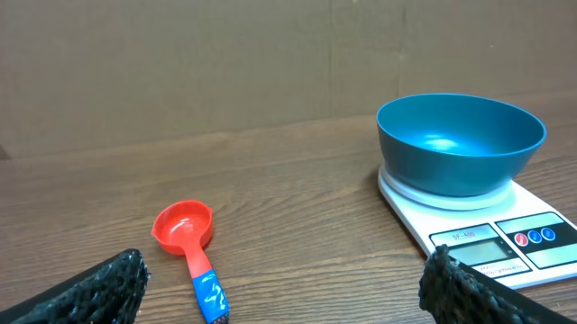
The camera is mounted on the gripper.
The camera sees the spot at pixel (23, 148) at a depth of 56.9 cm.
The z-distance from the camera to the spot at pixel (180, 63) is 53.4 cm.
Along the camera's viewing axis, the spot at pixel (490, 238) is 28.2 cm out.
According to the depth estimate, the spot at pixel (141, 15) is 48.8 cm from the camera.
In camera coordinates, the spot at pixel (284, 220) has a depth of 36.0 cm.
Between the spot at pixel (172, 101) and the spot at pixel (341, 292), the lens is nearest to the spot at pixel (341, 292).
